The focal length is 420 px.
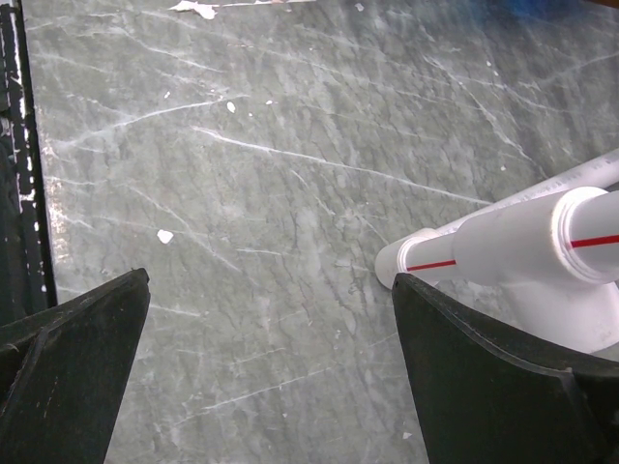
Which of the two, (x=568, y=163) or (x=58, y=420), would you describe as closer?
(x=58, y=420)

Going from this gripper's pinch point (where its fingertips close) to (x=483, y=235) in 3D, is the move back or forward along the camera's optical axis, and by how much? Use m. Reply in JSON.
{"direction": "forward", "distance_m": 0.030}

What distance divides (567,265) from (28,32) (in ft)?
1.144

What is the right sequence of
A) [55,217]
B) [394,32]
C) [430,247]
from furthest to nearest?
[394,32] → [55,217] → [430,247]

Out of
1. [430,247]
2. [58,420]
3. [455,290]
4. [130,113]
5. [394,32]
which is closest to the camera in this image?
[58,420]

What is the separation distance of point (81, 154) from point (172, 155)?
2.38 inches

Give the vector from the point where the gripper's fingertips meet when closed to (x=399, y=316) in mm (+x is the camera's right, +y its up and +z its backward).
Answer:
(45, -10, 5)

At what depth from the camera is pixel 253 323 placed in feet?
0.935

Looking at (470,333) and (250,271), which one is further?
(250,271)

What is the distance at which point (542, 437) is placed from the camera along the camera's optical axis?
0.064 m

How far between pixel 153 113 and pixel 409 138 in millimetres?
196

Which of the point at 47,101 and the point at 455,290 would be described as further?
the point at 455,290

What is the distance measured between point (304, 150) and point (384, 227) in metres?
0.084

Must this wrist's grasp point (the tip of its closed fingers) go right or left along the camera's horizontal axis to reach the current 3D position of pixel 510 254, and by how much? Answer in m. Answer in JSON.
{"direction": "right", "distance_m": 0.091}

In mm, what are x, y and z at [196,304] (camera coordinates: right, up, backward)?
(-76, -48, -278)

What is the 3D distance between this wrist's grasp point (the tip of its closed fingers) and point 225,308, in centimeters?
14.4

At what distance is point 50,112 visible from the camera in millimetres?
275

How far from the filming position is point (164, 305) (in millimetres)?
273

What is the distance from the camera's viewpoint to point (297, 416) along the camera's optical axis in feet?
0.924

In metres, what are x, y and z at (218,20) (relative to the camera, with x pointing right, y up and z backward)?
(-0.070, 0.162, -0.315)

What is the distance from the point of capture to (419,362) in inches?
4.73

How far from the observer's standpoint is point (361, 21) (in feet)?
1.134

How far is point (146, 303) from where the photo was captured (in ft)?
0.488

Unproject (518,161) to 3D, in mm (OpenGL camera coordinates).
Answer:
(174, 58, -359)

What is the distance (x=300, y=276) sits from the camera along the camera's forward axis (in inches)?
11.72

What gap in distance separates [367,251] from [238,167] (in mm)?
112

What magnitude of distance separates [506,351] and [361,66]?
30.2 cm
